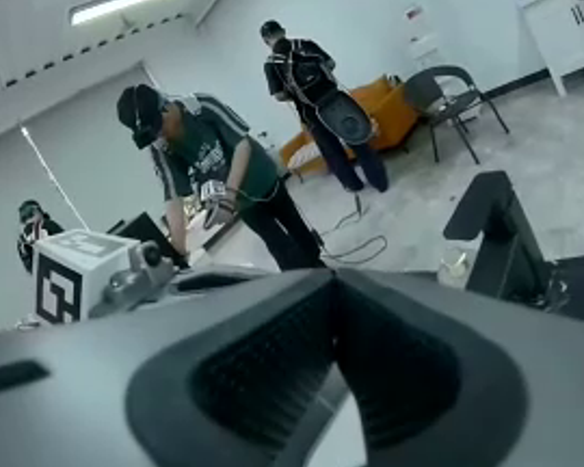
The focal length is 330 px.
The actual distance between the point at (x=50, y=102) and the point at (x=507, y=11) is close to 4.68 m.
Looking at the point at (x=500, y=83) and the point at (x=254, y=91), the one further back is the point at (x=254, y=91).
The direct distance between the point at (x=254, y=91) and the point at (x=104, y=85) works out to 1.93 m.
